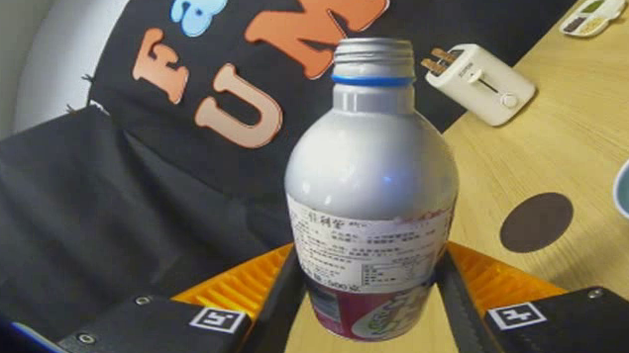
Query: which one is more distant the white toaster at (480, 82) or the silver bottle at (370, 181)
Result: The white toaster
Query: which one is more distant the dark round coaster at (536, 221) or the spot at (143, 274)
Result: The spot at (143, 274)
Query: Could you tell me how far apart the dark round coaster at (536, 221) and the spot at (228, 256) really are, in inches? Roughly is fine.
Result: About 40 inches
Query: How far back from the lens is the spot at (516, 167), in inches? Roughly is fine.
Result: About 16 inches
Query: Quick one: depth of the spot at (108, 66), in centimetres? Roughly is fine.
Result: About 108 centimetres
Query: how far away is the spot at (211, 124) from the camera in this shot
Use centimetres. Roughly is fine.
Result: About 109 centimetres
